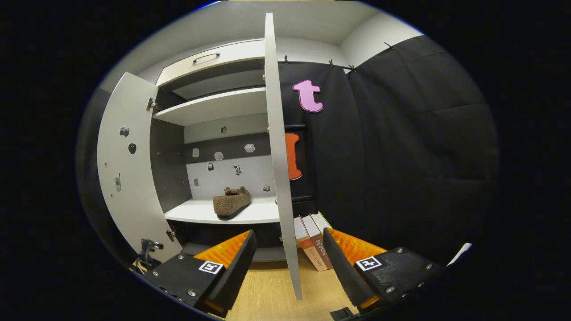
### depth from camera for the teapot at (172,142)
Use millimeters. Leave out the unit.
Not in this picture.

